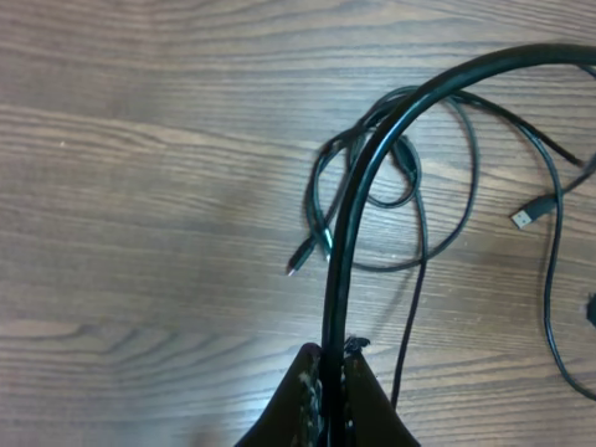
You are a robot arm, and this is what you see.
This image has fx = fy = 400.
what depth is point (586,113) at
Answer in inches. 13.0 inches
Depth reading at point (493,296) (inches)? 13.5 inches
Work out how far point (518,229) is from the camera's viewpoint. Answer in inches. 13.3 inches
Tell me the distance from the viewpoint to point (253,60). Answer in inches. 12.6 inches
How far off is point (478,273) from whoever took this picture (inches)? 13.4 inches
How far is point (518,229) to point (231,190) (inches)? 9.8 inches
